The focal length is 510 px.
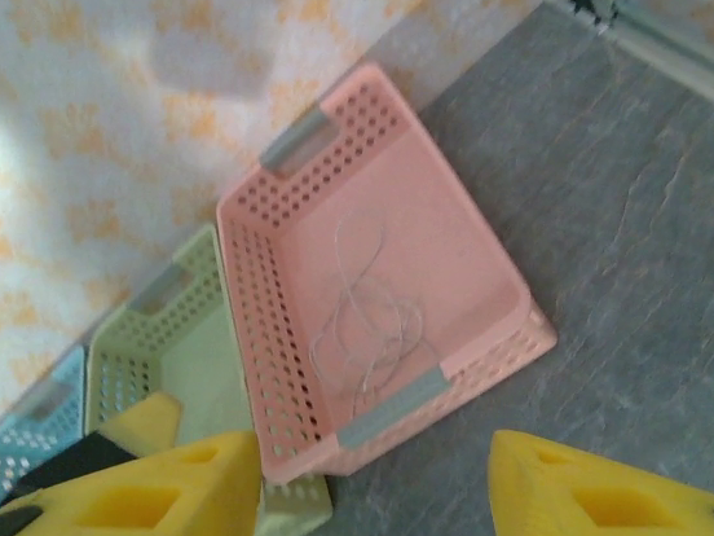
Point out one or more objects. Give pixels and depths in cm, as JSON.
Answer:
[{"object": "pink basket", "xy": [252, 333], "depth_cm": 42.2}]

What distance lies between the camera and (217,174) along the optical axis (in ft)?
1.62

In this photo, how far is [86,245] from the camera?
502 millimetres

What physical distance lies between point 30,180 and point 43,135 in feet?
0.15

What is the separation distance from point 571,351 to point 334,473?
0.617ft

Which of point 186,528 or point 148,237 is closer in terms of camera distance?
point 186,528

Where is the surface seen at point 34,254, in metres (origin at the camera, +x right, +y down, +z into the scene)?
(-0.309, -0.013, 0.491)

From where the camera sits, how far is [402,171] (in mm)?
479

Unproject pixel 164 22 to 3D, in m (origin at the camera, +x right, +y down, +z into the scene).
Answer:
(-0.148, -0.189, 0.390)

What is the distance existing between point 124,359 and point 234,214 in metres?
0.22

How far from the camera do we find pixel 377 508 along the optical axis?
366mm

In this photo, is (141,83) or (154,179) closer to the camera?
(141,83)

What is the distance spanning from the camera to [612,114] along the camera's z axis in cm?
37.3

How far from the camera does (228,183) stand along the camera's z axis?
1.659 ft

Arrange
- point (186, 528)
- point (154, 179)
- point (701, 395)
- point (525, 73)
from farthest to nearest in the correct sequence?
point (154, 179) → point (525, 73) → point (701, 395) → point (186, 528)

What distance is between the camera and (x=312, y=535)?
0.39 meters

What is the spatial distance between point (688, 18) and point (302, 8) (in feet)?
1.01

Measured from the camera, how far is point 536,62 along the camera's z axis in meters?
0.44
